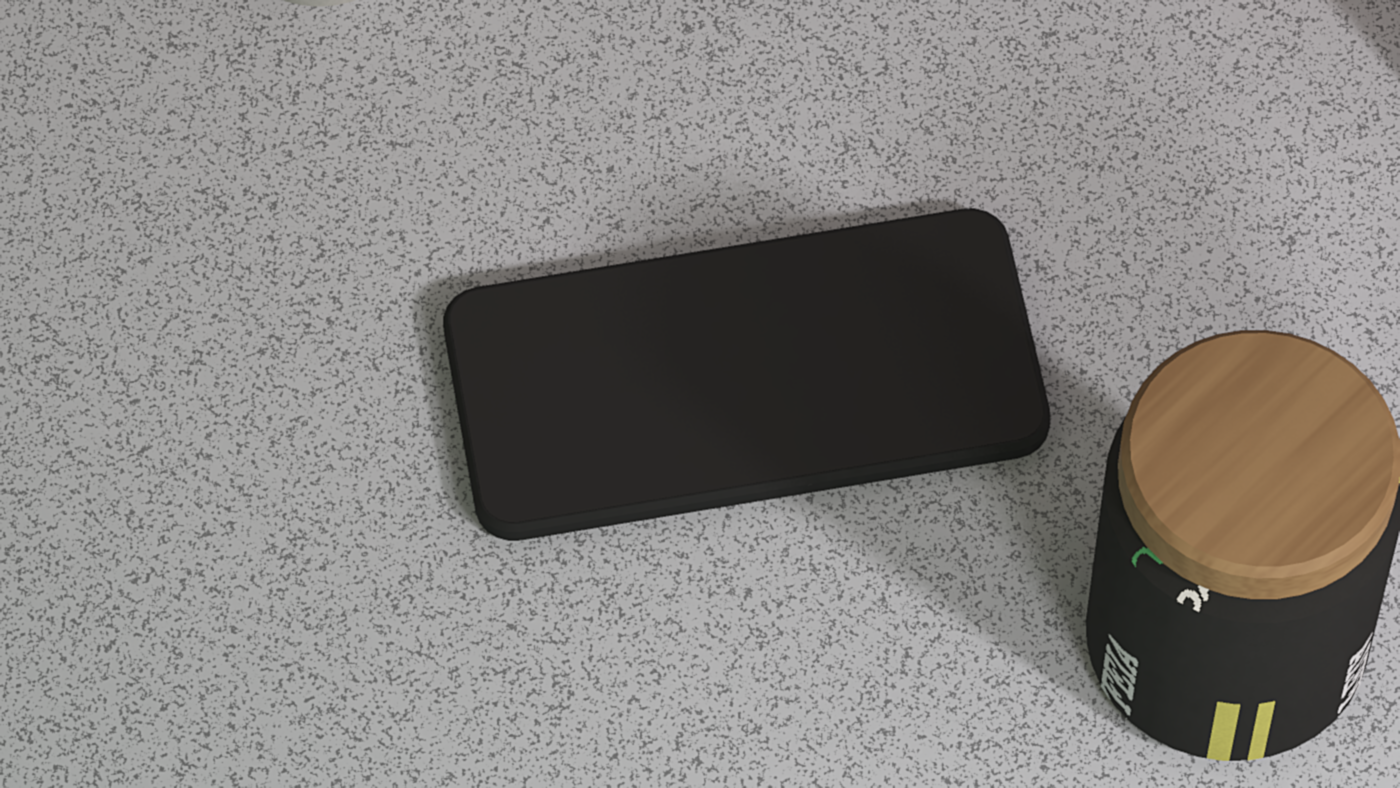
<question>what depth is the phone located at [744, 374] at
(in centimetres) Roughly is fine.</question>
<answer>130</answer>
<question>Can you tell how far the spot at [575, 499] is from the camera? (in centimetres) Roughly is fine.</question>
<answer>128</answer>
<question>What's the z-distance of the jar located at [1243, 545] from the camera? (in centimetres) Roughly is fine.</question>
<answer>117</answer>
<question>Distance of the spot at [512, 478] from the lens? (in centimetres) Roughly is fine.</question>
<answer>129</answer>
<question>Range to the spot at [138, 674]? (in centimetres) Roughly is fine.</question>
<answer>127</answer>
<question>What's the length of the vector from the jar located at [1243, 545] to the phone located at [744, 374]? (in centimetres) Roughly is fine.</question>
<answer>18</answer>
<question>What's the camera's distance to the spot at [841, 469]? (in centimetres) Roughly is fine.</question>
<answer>129</answer>
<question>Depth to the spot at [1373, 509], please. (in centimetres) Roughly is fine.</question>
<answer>117</answer>
